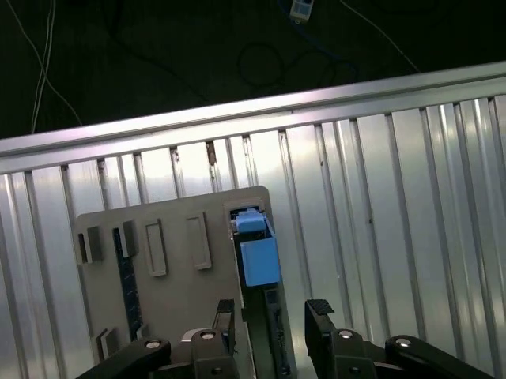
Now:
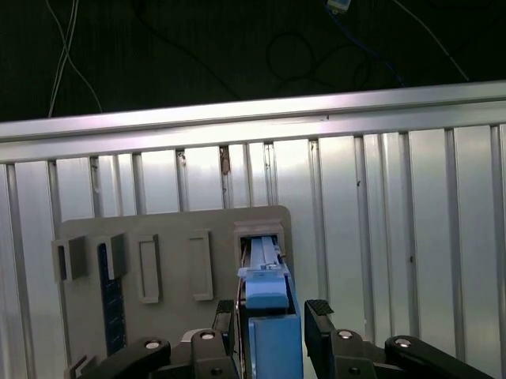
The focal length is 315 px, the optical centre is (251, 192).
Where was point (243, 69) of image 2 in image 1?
[217, 79]
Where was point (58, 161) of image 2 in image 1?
[70, 165]
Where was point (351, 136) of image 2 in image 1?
[312, 126]
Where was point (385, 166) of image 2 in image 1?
[341, 147]
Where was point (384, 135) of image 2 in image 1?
[338, 122]
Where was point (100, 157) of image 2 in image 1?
[106, 159]
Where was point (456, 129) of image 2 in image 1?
[394, 114]
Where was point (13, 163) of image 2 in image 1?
[30, 170]
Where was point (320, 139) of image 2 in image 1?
[287, 129]
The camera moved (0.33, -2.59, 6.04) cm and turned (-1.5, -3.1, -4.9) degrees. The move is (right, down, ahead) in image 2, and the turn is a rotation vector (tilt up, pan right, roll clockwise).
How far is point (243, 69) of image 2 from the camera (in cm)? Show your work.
Same point in image 1: (217, 79)
Lens distortion: small
Without the rotation = (217, 79) rotated by (1.5, 3.1, 4.9) degrees = (244, 68)
Shift in x = 244 - 243 = 1 px, too small to triangulate
Depth by eye ≈ 110.6 cm
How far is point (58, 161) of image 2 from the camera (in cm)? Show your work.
Same point in image 1: (70, 165)
Lens distortion: small
Without the rotation = (70, 165) rotated by (1.5, 3.1, 4.9) degrees = (95, 143)
Shift in x = 95 - 58 = 37 px
Pixels from centre = 95 - 251 = -156 px
Depth = (focal length · move right - pixels from centre · move ahead) / shift = (315 · 0.33 - (-156) · 6.04) / 37 = (103.95 - (-942.24)) / 37 = 1046.19 / 37 = 28.3 cm
